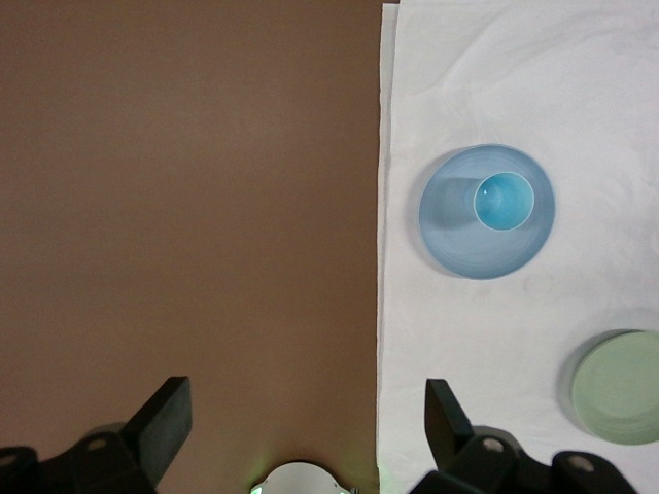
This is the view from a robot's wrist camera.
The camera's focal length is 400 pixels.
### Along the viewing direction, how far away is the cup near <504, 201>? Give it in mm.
571

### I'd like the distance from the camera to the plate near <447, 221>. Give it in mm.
599

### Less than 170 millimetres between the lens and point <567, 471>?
Yes.

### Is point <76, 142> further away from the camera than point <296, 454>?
No.

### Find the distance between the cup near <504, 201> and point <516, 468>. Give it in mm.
529

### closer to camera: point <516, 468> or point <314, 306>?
point <516, 468>

